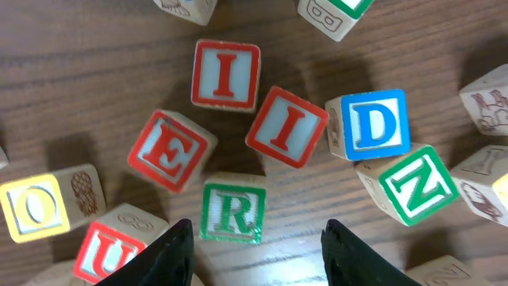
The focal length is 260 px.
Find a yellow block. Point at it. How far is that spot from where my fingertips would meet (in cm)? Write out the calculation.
Where the fingertips would meet: at (253, 234), depth ≈ 9.5 cm
Yellow block: at (30, 195), depth ≈ 12.3 cm
Forward = object depth − fingertip depth = 12.3 − 9.5 = 2.8 cm
Right of the fingertips ≈ -10.8 cm
Down from the fingertips ≈ -0.9 cm
Straight-line distance = √(forward² + right² + down²) = √(2.8² + (-10.8)² + (-0.9)²) = 11.2 cm
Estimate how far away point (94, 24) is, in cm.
14.8
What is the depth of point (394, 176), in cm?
11.9
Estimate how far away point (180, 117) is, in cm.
13.1
